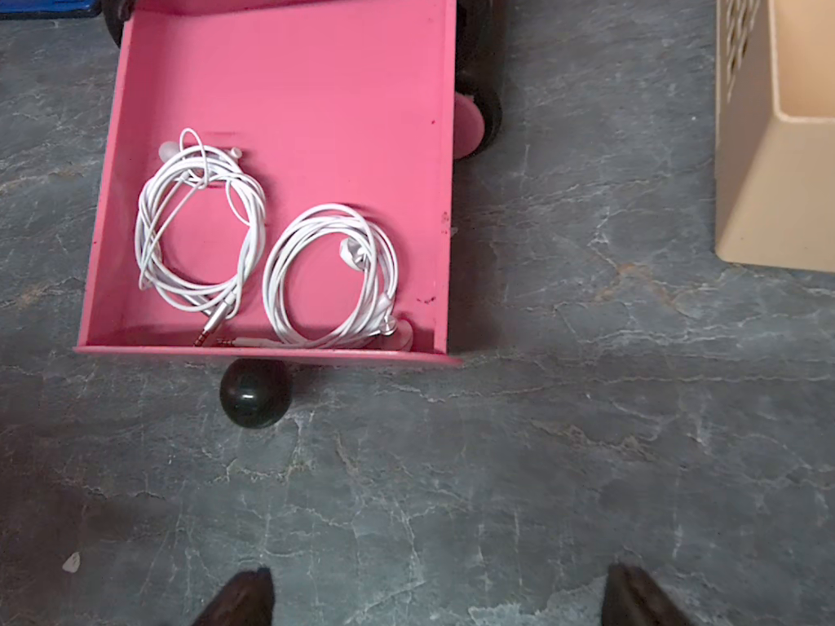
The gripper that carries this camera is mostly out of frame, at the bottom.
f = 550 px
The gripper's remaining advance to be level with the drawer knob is 4.9 in.
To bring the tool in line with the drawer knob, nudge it left.
